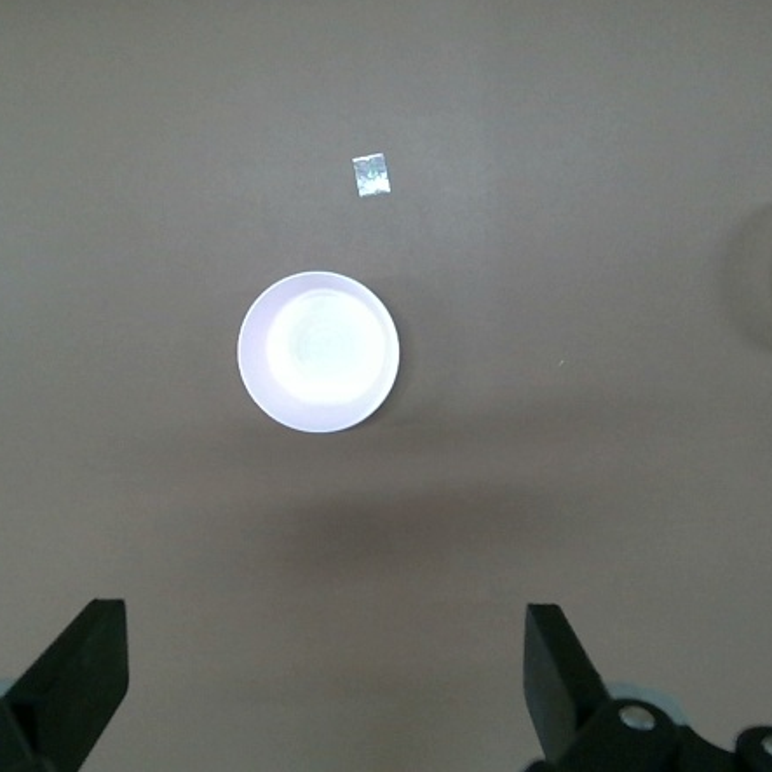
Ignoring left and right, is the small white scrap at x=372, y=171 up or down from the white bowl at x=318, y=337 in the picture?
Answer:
Up.
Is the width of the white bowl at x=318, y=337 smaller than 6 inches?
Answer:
Yes.
